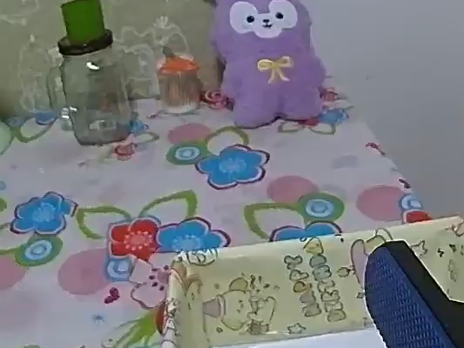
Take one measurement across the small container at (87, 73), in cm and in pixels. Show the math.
Real span ≈ 18.8 cm
Opposite edges: (63, 4), (103, 143)
Span in the image = √((103 - 63)² + (143 - 4)²) = 145 px
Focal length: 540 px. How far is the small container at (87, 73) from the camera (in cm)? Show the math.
Distance = focal length · real span / span in the image = 540 · 18.8 / 145 = 70.0 cm
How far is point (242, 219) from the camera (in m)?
0.51
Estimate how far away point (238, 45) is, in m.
0.69
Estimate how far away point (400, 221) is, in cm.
46.6
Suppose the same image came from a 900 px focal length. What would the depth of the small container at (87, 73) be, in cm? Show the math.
Distance = focal length · real span / span in the image = 900 · 18.8 / 145 = 116.7 cm
